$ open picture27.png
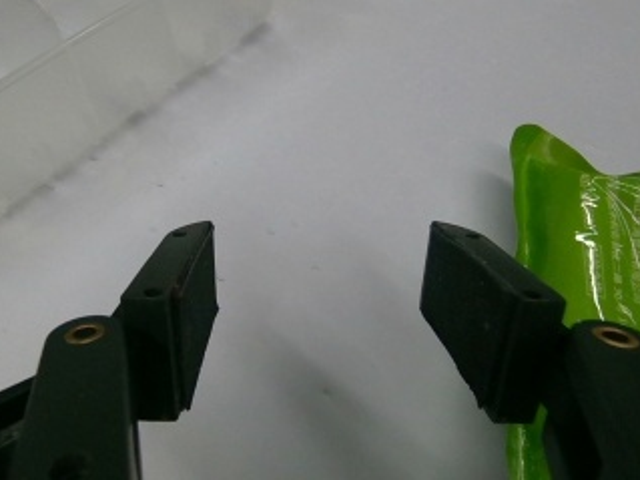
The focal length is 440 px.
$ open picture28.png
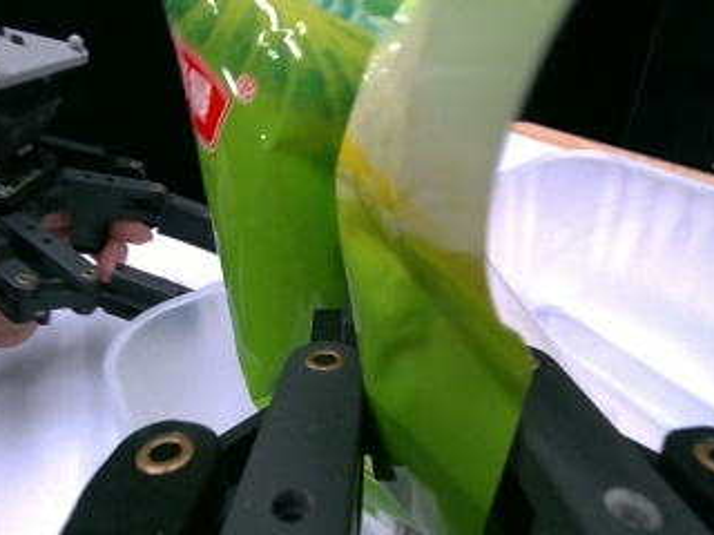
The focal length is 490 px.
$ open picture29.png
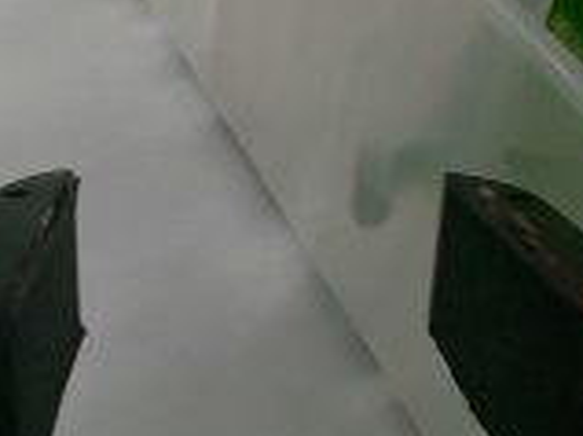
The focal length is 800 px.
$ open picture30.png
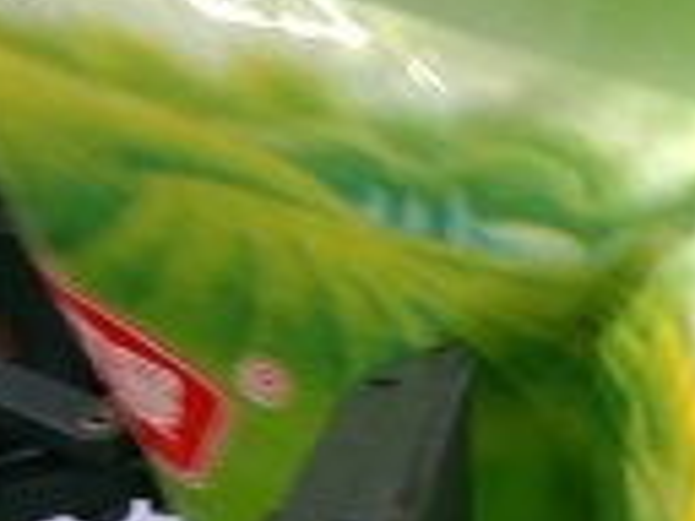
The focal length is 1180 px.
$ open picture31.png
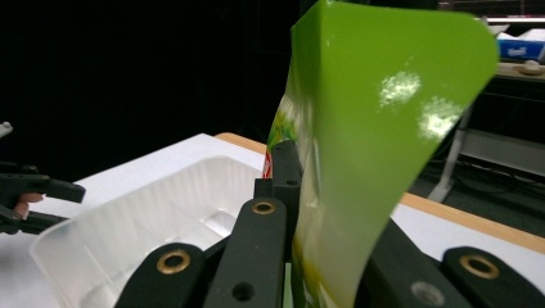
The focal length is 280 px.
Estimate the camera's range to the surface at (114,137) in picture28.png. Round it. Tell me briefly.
The depth is 86 cm.
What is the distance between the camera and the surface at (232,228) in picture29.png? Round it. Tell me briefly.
Looks like 18 cm.
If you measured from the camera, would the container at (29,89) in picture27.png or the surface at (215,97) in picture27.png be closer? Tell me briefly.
Should be the container at (29,89) in picture27.png.
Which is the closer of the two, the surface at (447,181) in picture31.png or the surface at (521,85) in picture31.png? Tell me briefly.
The closer one is the surface at (521,85) in picture31.png.
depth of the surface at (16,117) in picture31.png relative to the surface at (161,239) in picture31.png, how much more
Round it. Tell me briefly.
By about 50 cm.
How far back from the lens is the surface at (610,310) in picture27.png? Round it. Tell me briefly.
The surface at (610,310) in picture27.png sits about 14 cm away.
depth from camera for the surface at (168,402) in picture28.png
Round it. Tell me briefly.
I'd say 17 cm.
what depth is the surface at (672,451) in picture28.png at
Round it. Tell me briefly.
Its depth is about 6 cm.
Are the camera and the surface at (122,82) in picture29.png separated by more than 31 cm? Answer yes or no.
No
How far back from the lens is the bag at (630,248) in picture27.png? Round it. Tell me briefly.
About 14 cm from the camera.
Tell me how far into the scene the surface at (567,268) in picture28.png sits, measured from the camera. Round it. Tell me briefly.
Close to 27 cm.
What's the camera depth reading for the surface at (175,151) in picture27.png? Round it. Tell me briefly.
The depth is 19 cm.
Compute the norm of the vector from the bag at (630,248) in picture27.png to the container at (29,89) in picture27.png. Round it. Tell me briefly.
Roughly 21 cm in a straight line.
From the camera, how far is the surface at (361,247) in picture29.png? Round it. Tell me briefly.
It's 15 cm away.
